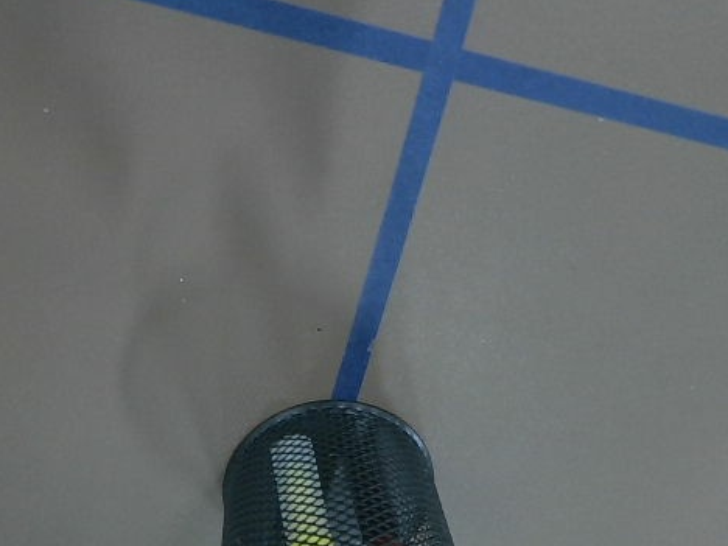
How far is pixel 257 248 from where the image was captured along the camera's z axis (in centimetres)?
24.4

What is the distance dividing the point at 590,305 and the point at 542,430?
2.15 inches

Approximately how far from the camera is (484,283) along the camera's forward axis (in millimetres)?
259

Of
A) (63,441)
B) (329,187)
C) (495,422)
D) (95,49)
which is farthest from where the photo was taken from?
(495,422)

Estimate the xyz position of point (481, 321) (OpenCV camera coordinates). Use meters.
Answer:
(0.043, 0.018, 0.265)

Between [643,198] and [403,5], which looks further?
[643,198]

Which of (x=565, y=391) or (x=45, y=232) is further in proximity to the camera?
(x=565, y=391)

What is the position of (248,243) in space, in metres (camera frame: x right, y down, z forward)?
(-0.039, -0.010, 0.243)

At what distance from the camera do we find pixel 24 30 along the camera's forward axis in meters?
0.21

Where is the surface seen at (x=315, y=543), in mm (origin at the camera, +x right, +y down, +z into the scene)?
(-14, 80, 213)

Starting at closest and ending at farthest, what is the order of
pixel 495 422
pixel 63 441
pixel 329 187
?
pixel 329 187, pixel 63 441, pixel 495 422

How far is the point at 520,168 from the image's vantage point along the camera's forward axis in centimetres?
24.5

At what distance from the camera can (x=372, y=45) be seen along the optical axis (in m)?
0.22

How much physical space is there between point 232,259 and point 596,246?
128mm

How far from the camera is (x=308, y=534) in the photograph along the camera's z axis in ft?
0.71

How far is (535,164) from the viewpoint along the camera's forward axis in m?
0.24

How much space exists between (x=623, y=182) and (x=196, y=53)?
0.488ft

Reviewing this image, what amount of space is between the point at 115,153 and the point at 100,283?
4.6 centimetres

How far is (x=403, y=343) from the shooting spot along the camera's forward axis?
0.27 m

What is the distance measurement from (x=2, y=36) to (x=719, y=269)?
0.835 ft

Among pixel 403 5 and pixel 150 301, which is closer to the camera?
pixel 403 5

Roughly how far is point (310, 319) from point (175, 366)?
51 mm

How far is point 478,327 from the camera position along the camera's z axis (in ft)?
0.87
